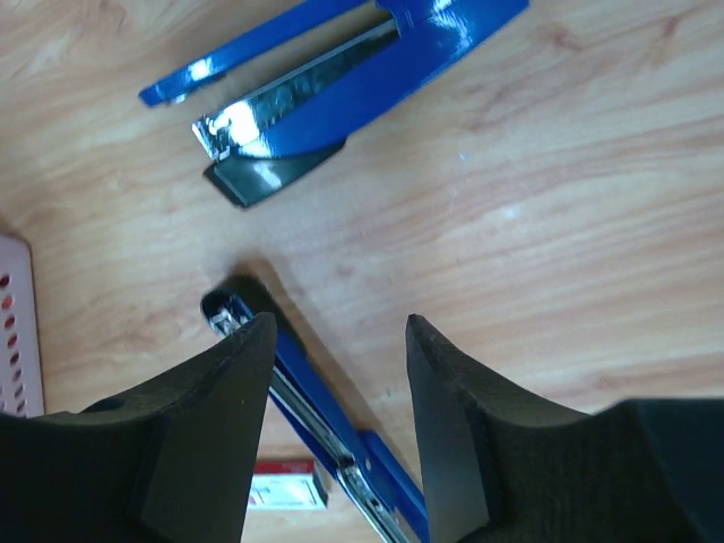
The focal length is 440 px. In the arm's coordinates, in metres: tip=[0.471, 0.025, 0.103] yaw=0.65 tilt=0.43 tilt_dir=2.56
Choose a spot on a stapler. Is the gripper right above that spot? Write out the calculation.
Stapler: at (265, 140)
Where the gripper would land: (370, 233)
Offset right in the image ≈ -0.041 m
Offset up in the image ≈ 0.050 m
Image right, in the arm's axes = (cos(yaw), sin(yaw)) = (cos(0.65), sin(0.65)) = (0.796, 0.605)
Image up, in the arm's axes = (-sin(yaw), cos(yaw)) = (-0.605, 0.796)
Move = offset right × image right + offset up × image up = -0.041 × (0.796, 0.605) + 0.050 × (-0.605, 0.796) = (-0.063, 0.015) m
New position = tip + move = (0.471, 0.025) + (-0.063, 0.015) = (0.408, 0.040) m
Length of the move = √((-0.063)² + 0.015²) = 0.065 m
Lined up (within 0.02 m)? 0.065 ≥ 0.02, so no
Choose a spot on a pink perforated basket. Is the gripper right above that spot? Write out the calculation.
Pink perforated basket: at (20, 381)
Where the gripper would land: (370, 233)
Offset right in the image ≈ -0.224 m
Offset up in the image ≈ -0.108 m
Image right, in the arm's axes = (cos(yaw), sin(yaw)) = (cos(0.65), sin(0.65)) = (0.796, 0.605)
Image up, in the arm's axes = (-sin(yaw), cos(yaw)) = (-0.605, 0.796)
Move = offset right × image right + offset up × image up = -0.224 × (0.796, 0.605) + (-0.108) × (-0.605, 0.796) = (-0.113, -0.221) m
New position = tip + move = (0.471, 0.025) + (-0.113, -0.221) = (0.358, -0.196) m
Length of the move = √((-0.113)² + (-0.221)²) = 0.248 m
Lined up (within 0.02 m)? 0.248 ≥ 0.02, so no
